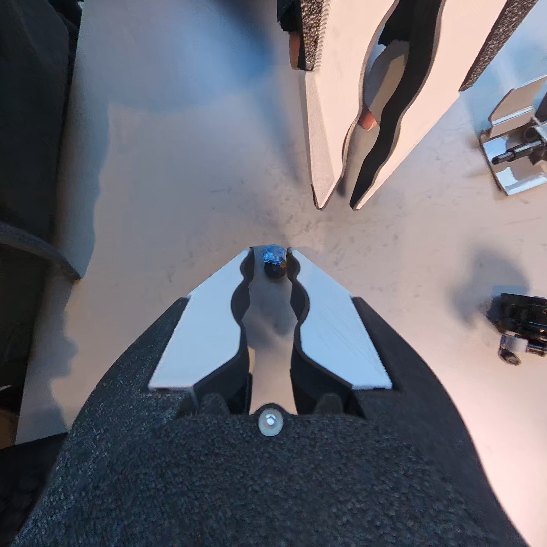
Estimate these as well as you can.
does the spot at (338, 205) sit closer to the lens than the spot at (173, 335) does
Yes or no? No.
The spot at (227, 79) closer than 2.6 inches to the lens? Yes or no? No.
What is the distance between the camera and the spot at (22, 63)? Roughly 5 inches.
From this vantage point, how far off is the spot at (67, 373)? Roughly 7 inches.
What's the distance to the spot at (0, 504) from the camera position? Roughly 6 inches.
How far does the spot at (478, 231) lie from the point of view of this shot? Roughly 6 inches.
